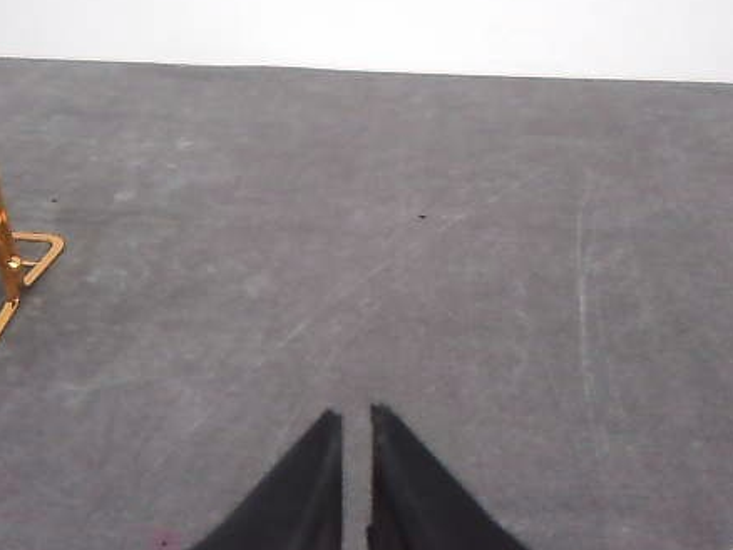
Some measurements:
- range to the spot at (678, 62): 68.2 cm
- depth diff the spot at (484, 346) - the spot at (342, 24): -32.6 cm
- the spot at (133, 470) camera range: 28.0 cm
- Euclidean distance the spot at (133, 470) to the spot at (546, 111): 46.1 cm
